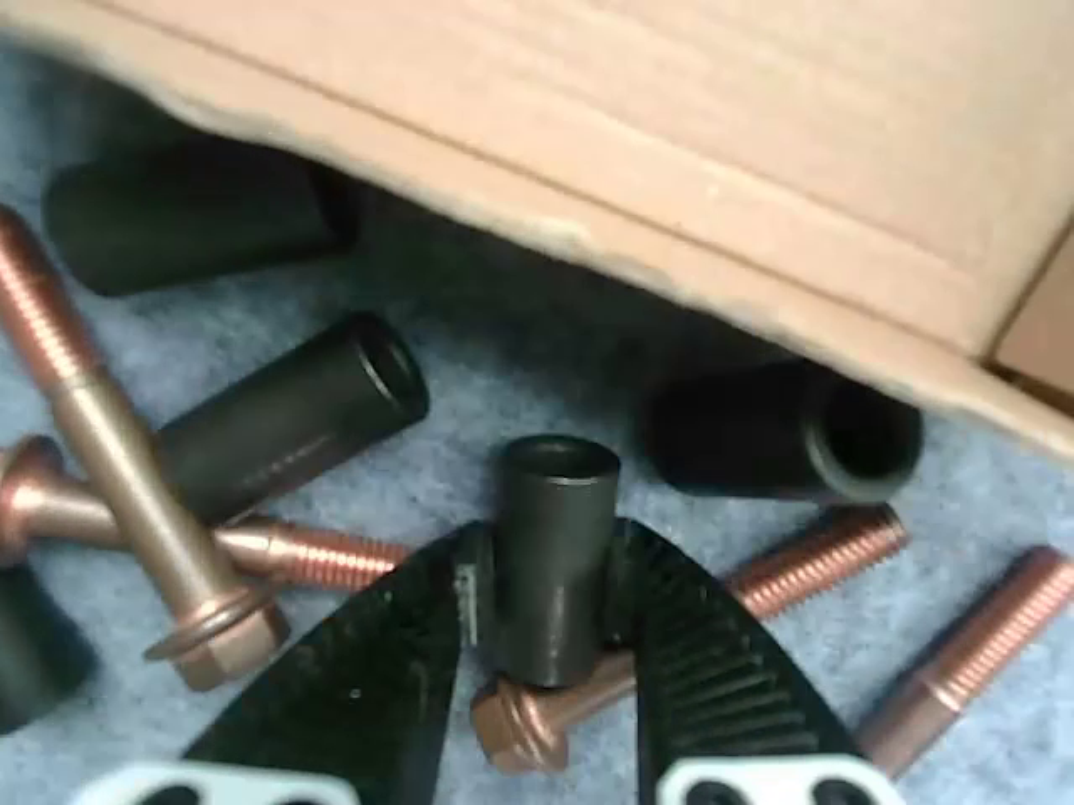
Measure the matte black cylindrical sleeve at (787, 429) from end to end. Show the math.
Actual size ≈ 3.7 cm
Opposite edges: (648, 420), (921, 439)
Size in pixels = √((921 − 648)² + (439 − 420)²) = 274 px
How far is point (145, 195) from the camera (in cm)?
9.1
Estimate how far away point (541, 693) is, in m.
0.123
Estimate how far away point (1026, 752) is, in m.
0.136
